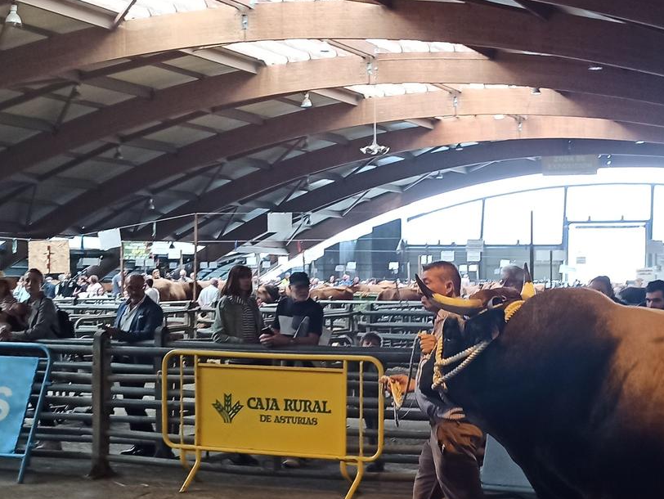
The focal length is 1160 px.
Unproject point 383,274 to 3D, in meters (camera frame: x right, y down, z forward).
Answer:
(2.62, 1.26, 58.47)

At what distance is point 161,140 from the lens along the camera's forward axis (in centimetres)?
4390

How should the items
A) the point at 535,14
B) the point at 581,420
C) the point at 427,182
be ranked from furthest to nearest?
the point at 427,182 > the point at 535,14 > the point at 581,420

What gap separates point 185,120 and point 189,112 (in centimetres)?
518

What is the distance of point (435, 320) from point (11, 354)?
657 centimetres

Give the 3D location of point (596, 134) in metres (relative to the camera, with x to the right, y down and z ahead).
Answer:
(9.53, -4.15, 41.27)

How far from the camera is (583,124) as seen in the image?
138 ft

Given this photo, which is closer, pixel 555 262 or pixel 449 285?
pixel 449 285

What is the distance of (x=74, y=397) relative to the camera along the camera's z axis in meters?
11.4

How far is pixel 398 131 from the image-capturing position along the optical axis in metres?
45.9

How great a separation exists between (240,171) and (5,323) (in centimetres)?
3922

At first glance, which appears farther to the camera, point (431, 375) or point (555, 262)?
point (555, 262)

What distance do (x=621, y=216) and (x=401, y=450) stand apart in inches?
1764

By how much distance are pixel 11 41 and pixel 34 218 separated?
16.9 m

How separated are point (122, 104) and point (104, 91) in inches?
30.6

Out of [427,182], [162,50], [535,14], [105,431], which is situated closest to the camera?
[105,431]

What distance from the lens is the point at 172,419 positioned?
11.3 m

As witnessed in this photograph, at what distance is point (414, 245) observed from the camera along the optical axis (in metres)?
57.6

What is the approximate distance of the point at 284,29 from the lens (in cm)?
2671

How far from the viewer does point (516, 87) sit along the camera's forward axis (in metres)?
33.2

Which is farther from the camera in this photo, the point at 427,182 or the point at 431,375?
the point at 427,182

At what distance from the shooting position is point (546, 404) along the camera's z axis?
550 centimetres

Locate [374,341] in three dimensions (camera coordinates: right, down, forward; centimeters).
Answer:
(54, 114, 1440)
